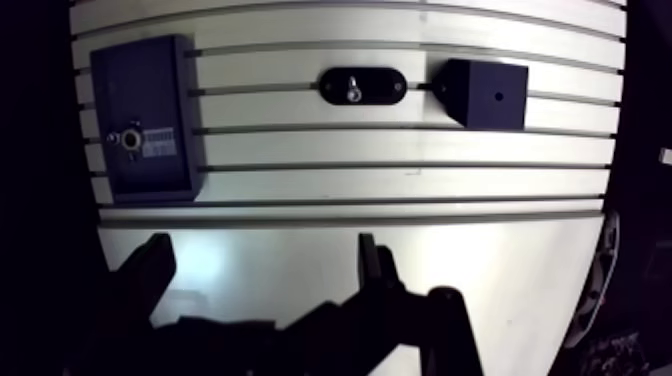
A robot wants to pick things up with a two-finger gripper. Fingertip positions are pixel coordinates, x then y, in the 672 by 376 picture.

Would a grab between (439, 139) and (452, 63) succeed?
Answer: No

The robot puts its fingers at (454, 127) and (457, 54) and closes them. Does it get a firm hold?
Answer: Yes

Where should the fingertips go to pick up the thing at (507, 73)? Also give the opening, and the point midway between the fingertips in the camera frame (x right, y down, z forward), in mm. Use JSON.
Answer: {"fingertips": [[479, 131], [485, 56]], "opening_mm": 89, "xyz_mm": [176, -122, 411]}

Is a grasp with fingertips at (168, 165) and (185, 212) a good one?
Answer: Yes

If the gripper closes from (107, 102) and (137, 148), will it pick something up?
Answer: No

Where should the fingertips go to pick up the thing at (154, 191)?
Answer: [[142, 209], [143, 173]]

